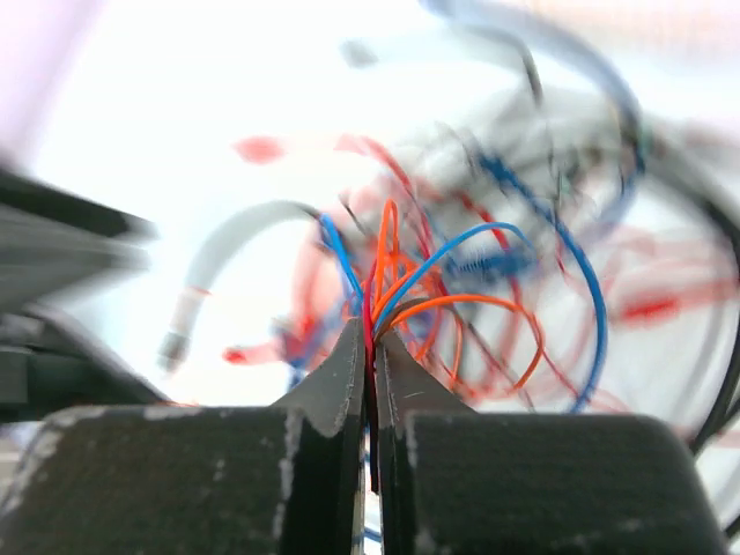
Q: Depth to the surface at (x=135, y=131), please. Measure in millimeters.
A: Approximately 542 millimeters.
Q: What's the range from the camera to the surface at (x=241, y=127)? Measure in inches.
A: Approximately 18.8 inches.
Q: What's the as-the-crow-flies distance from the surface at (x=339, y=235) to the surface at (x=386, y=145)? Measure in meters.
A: Approximately 0.092 meters.
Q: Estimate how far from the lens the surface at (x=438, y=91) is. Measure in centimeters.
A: Approximately 39.8 centimeters.
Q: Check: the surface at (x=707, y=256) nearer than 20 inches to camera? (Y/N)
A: Y.
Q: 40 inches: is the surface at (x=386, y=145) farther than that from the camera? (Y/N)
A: N.
